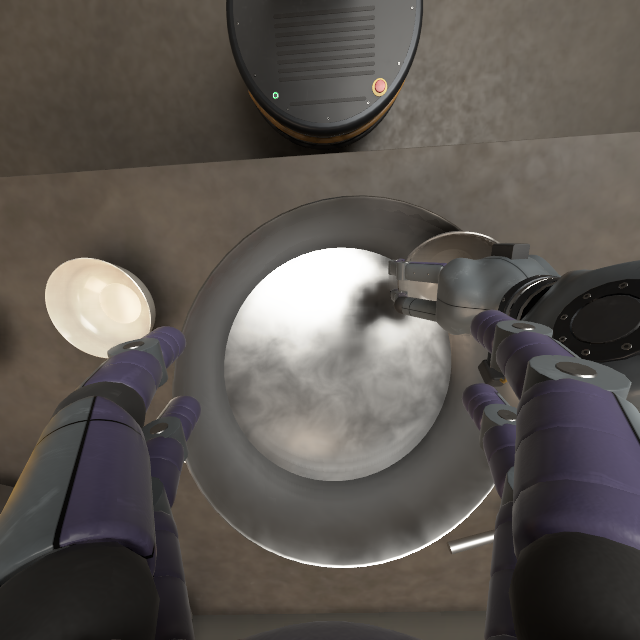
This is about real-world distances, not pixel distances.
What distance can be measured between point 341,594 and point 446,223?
3.315 feet

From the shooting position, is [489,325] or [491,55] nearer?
[489,325]

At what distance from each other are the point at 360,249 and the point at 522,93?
1214 millimetres

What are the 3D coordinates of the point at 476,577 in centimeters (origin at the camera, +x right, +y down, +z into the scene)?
(43.3, 71.2, 72.7)

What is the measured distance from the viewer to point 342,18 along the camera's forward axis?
78.1cm

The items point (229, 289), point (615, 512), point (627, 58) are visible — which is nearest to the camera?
point (615, 512)

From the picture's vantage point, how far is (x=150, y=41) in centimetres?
101.2

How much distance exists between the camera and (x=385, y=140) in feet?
3.597

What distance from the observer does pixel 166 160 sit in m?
1.131

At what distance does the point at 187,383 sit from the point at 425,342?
0.395 metres

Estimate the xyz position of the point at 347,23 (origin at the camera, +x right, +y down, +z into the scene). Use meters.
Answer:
(0.082, -0.886, 0.785)

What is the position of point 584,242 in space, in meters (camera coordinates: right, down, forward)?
(0.468, -0.137, 0.465)

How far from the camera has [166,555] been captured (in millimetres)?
77

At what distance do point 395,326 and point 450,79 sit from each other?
1.169m

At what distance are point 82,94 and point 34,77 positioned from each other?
0.617ft

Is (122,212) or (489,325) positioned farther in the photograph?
(122,212)

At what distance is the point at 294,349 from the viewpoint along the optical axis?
0.444m

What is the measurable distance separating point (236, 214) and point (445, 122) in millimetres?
1096

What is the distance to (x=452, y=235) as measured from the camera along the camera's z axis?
342 mm

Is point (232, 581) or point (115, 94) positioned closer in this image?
point (232, 581)

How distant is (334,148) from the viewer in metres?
1.024

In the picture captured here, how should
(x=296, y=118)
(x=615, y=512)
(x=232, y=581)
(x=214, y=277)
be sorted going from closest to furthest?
(x=615, y=512), (x=214, y=277), (x=232, y=581), (x=296, y=118)

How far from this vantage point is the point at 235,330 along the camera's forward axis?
0.427 meters
